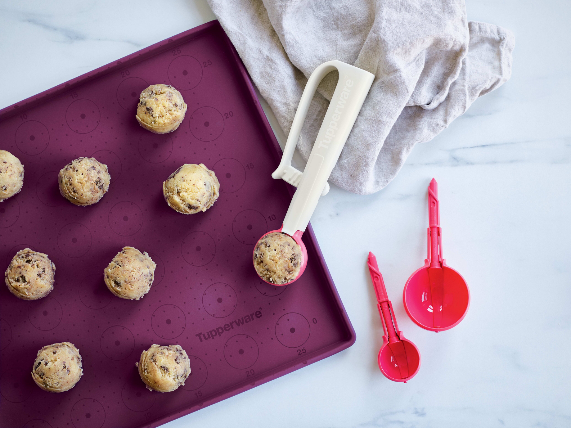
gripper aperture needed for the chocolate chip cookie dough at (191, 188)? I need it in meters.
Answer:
0.049
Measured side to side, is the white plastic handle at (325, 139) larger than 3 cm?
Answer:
yep
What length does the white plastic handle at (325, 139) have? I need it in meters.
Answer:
0.155
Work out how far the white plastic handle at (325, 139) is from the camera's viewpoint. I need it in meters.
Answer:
0.432
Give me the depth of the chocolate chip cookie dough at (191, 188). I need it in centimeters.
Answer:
43.5
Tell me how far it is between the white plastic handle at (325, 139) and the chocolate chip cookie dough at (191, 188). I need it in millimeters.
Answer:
124
